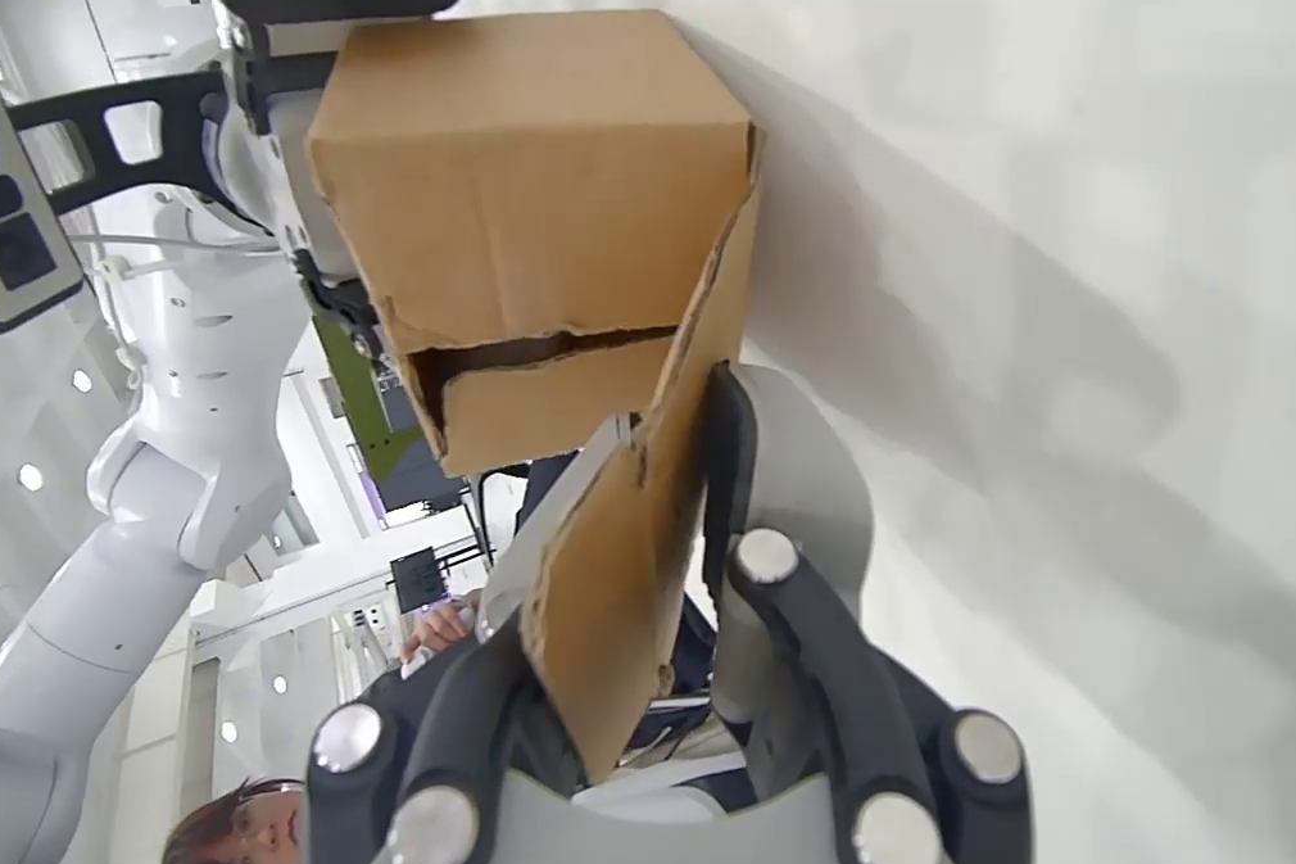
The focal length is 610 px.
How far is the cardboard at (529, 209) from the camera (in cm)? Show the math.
True size ≈ 8.3 cm
Opposite edges: (365, 281), (747, 115)
Size in the image = √((747 - 365)² + (281 - 115)²) = 417 px
Depth = focal length × true size / size in the image = 610 × 8.3 / 417 = 12.1 cm
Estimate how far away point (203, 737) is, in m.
4.95
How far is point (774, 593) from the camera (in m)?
0.08
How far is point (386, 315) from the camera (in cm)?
12.8
